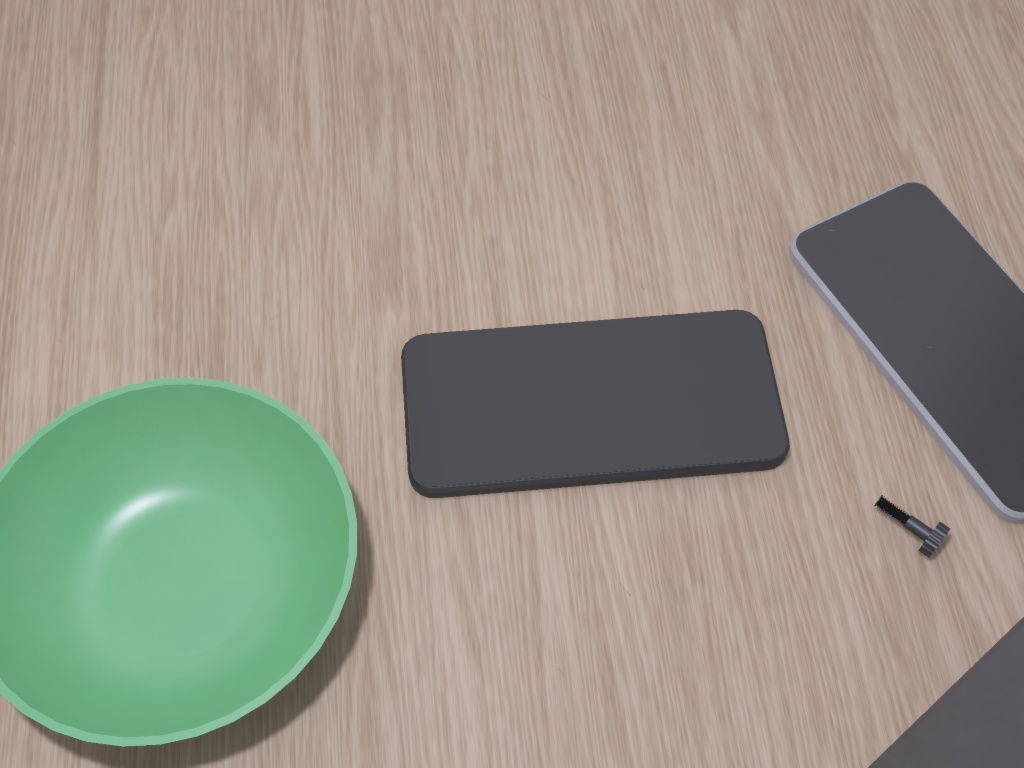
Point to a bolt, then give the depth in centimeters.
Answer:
(915, 526), 50.2 centimeters

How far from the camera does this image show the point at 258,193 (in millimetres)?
596

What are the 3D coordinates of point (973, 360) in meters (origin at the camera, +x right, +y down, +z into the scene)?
(0.197, -0.010, 0.542)

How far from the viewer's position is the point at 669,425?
0.526 meters

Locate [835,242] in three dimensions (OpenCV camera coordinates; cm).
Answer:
(14.6, -6.4, 57.3)

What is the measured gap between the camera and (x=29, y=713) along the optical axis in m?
0.434

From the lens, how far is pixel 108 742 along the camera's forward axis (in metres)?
0.429

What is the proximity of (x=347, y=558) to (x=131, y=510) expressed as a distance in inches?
4.13

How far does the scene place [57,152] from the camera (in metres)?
0.608

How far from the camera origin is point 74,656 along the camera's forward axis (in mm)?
475

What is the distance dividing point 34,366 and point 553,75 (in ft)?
0.928

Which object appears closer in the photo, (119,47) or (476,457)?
(476,457)

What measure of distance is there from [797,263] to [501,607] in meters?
0.208

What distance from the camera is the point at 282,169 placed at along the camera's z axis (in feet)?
1.980

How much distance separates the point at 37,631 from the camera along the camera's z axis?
47.3 centimetres

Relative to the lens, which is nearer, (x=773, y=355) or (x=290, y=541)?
(x=290, y=541)

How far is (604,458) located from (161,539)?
0.180 metres

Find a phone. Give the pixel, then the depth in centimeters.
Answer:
(590, 403), 53.1 centimeters
